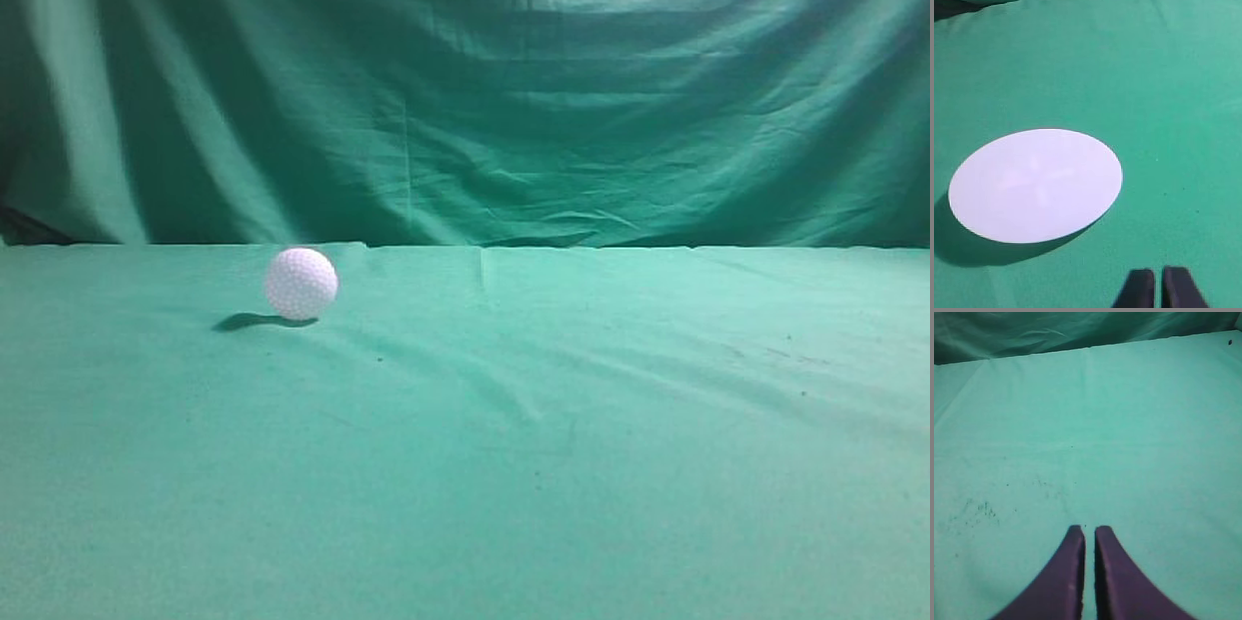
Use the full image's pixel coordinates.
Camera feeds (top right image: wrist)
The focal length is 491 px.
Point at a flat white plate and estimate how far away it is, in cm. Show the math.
Position in the image: (1036, 186)
Opposite edges: (949, 186), (1121, 186)
Apparent span = 1121 - 949 = 172 px
True span ≈ 11.9 cm
Depth = focal length * true span / apparent span = 491 * 11.9 / 172 = 34.0 cm
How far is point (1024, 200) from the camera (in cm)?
33.1
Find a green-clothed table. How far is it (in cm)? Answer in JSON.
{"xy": [1231, 183], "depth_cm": 32.5}
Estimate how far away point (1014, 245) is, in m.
0.312
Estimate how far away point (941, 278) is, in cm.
29.9
